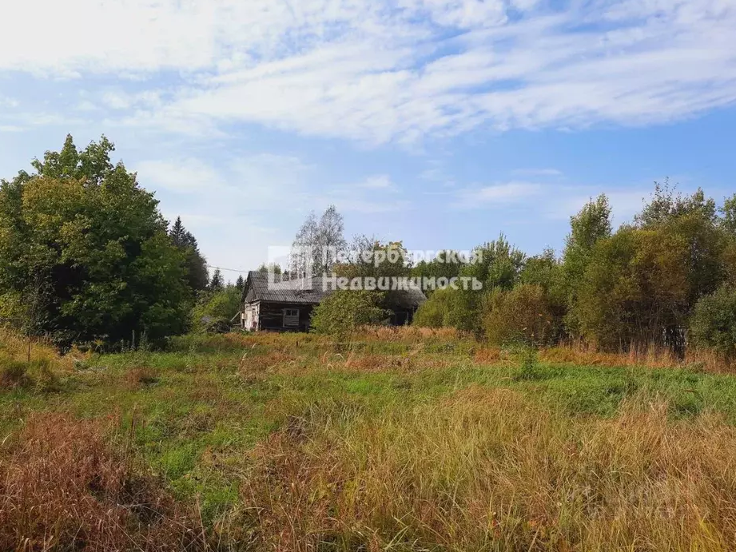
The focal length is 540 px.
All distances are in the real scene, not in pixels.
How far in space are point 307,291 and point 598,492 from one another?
33899mm

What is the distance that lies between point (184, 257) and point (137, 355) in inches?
292

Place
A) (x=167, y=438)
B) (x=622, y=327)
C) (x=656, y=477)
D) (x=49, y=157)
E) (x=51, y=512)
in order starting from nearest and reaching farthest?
(x=51, y=512) → (x=656, y=477) → (x=167, y=438) → (x=622, y=327) → (x=49, y=157)

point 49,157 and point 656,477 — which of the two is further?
point 49,157

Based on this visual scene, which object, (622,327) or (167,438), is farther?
(622,327)

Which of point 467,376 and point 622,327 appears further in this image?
point 622,327

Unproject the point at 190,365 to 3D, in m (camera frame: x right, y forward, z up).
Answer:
(-4.13, 12.78, -2.09)

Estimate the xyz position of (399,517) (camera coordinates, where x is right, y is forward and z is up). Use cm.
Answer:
(22, 377, -166)

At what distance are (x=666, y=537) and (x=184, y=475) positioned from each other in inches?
151

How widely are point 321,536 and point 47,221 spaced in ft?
58.8

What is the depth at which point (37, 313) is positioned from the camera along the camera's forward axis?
51.5 ft

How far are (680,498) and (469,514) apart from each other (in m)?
1.40

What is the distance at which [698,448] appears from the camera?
177 inches

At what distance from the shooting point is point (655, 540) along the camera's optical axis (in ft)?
10.7

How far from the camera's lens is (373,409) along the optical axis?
6820 mm

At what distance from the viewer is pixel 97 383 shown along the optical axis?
9981 millimetres

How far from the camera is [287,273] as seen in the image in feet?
157

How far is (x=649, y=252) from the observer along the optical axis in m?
16.2

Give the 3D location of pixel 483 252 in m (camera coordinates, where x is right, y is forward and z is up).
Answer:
(5.24, 24.54, 1.08)

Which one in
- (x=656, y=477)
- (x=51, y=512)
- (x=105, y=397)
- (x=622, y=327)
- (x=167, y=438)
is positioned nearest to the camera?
(x=51, y=512)

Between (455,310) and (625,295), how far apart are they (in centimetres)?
873

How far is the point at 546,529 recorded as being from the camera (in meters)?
3.43

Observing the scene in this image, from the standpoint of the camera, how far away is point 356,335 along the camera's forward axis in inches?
932
